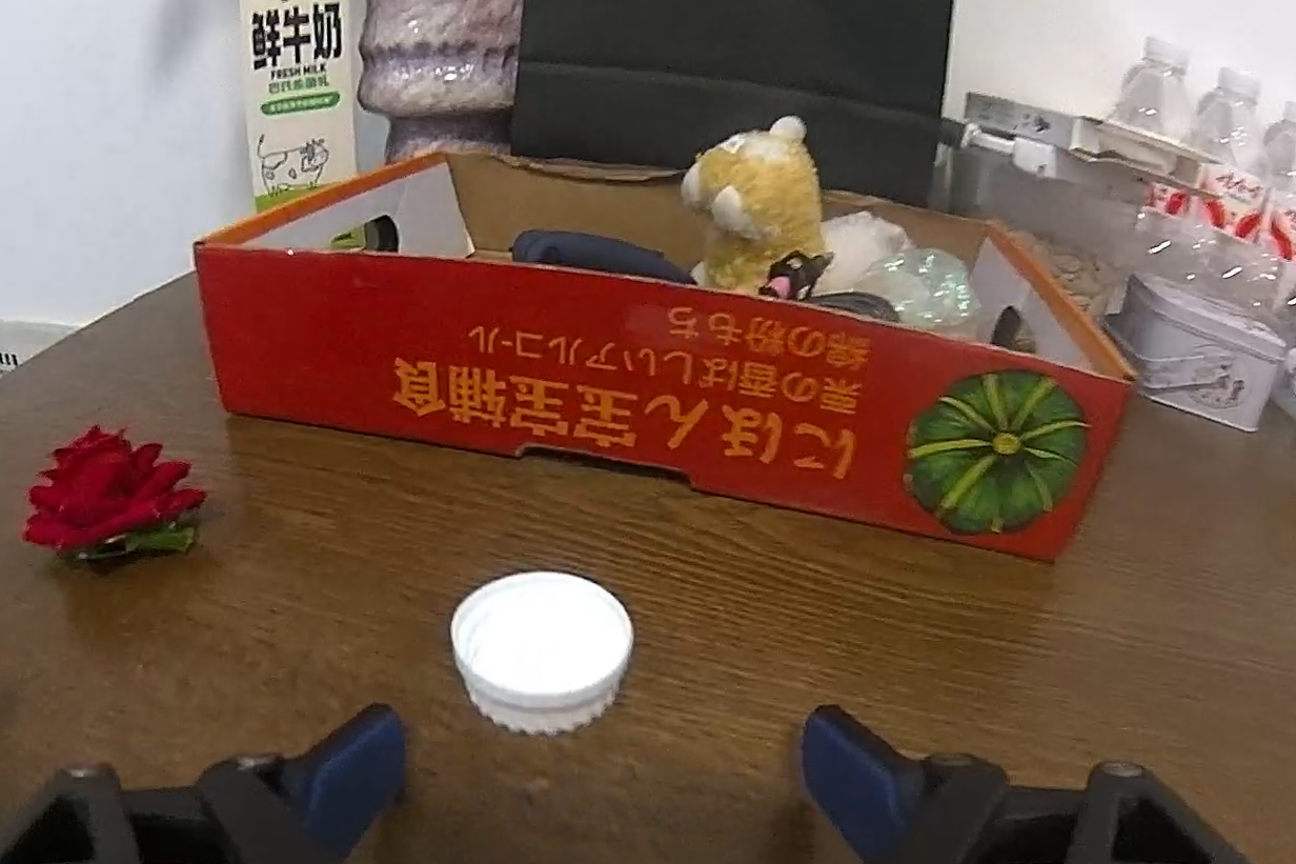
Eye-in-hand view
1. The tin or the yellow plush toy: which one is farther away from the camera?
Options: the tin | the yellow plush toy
the tin
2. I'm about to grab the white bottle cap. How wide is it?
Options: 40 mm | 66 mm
40 mm
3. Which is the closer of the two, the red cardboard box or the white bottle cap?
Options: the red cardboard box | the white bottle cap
the white bottle cap
